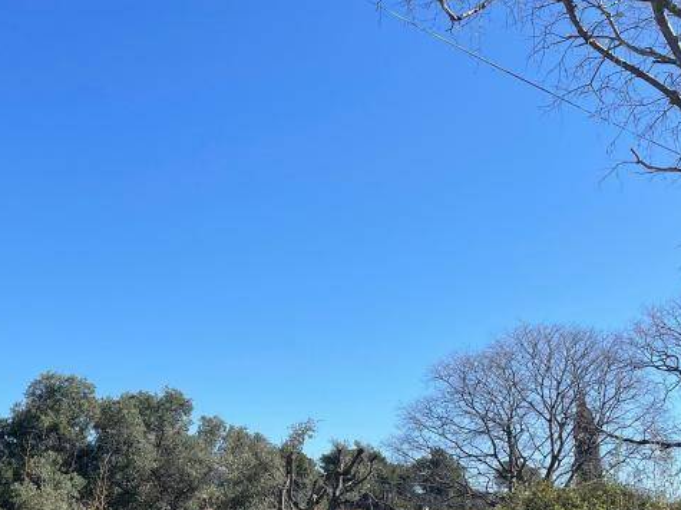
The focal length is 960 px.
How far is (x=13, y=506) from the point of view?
22.8 meters

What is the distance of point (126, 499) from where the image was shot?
25.4 m

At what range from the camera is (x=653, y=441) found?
31321 millimetres

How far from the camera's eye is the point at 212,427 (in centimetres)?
3018

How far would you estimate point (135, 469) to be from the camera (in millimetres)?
25633

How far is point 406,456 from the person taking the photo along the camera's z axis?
37.4 metres

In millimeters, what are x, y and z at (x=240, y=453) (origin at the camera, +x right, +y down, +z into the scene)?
(-3138, 6170, 29087)

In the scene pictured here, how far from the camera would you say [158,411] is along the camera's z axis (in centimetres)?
2790

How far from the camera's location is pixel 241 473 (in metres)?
27.7

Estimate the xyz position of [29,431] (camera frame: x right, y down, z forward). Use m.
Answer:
(-8.57, 4.88, 25.32)

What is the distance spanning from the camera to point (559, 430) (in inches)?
1376
